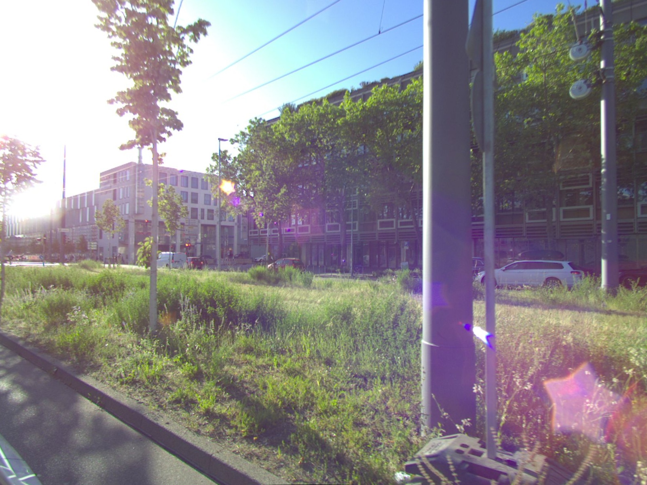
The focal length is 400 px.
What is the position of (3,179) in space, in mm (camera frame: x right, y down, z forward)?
(-10294, -1964, 12732)

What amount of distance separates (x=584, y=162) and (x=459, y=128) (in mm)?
31201

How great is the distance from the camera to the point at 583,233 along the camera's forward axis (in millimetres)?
32237

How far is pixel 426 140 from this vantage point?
3.09 m

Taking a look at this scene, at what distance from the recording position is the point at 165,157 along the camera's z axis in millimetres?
6227

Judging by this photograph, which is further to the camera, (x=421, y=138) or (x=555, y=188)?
(x=555, y=188)

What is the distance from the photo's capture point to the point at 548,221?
94.8 ft

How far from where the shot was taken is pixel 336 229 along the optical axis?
49770 mm

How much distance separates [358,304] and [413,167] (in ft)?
70.8

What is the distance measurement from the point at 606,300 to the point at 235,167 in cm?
4329

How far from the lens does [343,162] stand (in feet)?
116

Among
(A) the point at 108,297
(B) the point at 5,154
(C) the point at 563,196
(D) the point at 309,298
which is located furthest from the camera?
(C) the point at 563,196

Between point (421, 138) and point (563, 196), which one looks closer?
point (421, 138)

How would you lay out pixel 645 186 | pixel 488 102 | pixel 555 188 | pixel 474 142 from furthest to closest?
pixel 645 186, pixel 555 188, pixel 474 142, pixel 488 102

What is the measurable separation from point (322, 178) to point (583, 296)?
28.5 meters

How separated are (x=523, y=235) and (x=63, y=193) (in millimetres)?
47656

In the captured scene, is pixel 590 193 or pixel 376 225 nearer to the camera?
pixel 590 193

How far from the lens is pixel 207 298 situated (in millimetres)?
7461

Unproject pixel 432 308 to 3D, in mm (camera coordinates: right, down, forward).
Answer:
(2348, 1389, 8742)

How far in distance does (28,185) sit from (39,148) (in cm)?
132

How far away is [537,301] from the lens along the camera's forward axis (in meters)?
10.7

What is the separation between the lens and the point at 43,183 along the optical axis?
1303cm

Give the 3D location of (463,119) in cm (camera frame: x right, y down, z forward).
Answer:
(99, -85, 289)
